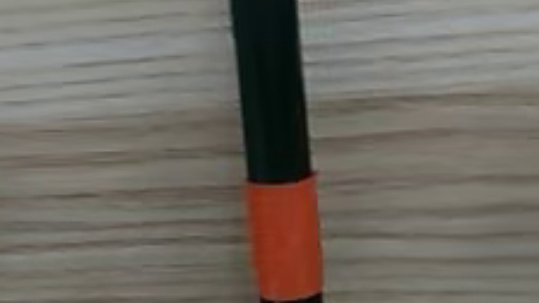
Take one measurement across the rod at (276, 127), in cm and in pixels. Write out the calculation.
True span ≈ 1.1 cm
Endpoints: (243, 131), (305, 125)
Span in pixels = √((305 - 243)² + (131 - 125)²) = 62 px
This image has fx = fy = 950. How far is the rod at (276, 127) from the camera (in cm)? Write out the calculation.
Distance from the camera = focal length × true span / span in pixels = 950 × 1.1 / 62 = 16.9 cm
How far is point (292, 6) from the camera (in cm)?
15.9
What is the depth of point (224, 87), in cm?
18.5
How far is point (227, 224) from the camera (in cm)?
19.4
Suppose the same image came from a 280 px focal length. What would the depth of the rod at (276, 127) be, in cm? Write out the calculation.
Distance from the camera = focal length × true span / span in pixels = 280 × 1.1 / 62 = 5.0 cm
